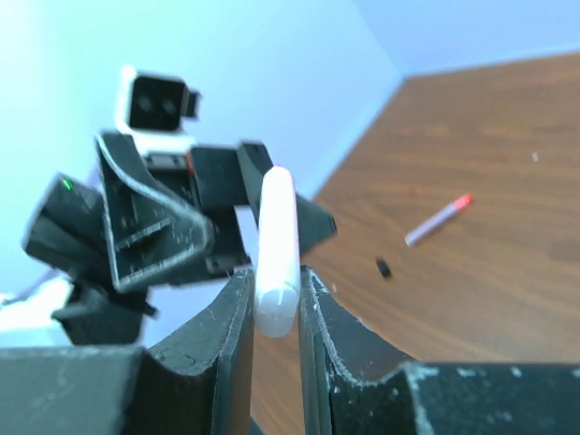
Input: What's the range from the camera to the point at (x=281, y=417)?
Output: It's 54.2 centimeters away.
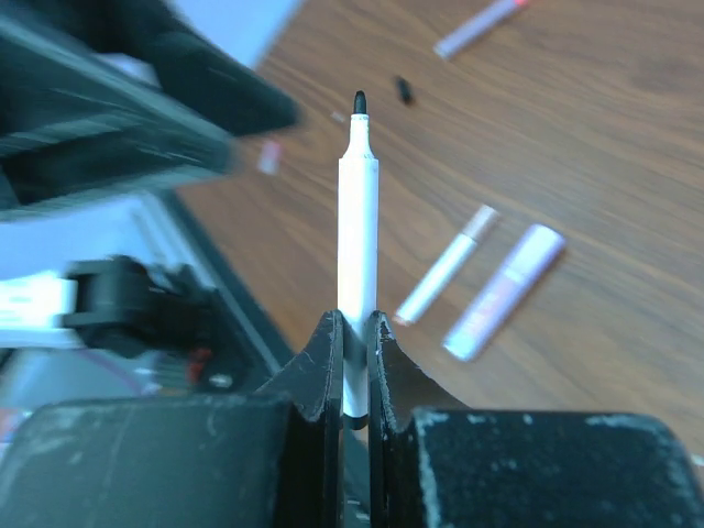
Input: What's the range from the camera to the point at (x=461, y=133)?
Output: It's 40.1 centimeters away.
